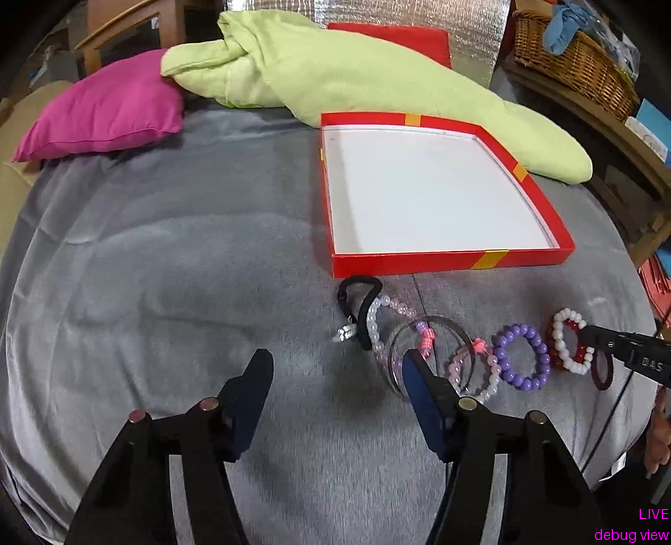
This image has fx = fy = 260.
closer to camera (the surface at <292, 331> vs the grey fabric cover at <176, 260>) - the surface at <292, 331>
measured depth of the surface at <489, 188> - 0.276 metres
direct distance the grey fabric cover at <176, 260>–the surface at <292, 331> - 0.129 metres
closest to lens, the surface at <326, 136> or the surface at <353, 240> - the surface at <353, 240>
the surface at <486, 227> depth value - 0.233 metres
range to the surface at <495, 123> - 0.307 metres
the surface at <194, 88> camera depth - 0.280 metres
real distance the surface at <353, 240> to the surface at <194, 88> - 0.383 metres
